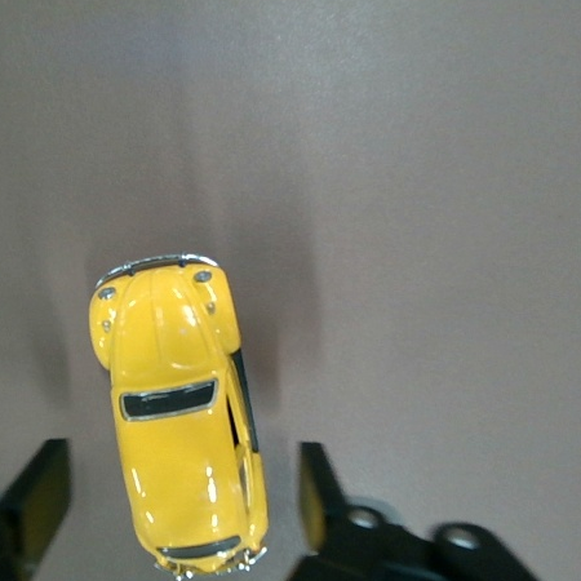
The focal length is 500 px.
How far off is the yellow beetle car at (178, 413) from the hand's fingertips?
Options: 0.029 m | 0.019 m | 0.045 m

0.029 m

